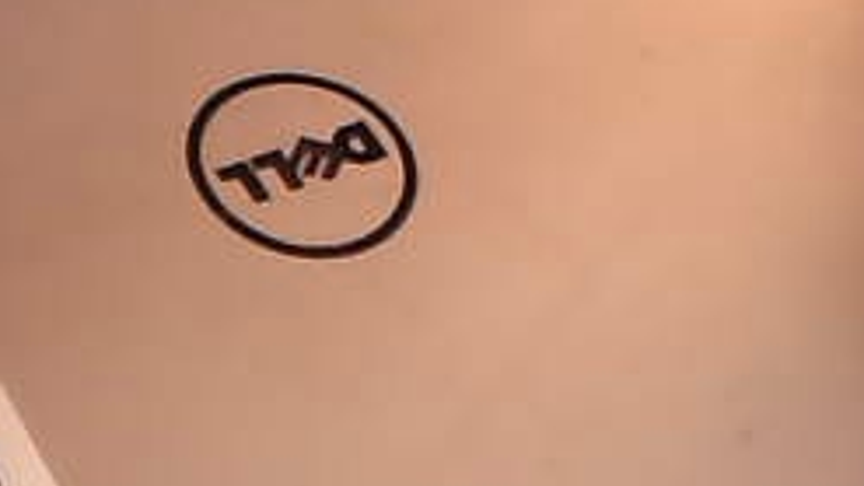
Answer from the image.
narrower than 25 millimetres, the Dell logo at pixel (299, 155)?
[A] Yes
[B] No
B
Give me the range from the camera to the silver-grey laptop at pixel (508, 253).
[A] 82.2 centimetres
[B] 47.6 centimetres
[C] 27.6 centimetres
C
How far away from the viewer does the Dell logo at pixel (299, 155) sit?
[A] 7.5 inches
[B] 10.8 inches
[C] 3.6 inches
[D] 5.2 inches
B
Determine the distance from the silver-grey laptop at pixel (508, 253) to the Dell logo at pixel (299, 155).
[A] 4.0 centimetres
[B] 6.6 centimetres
A
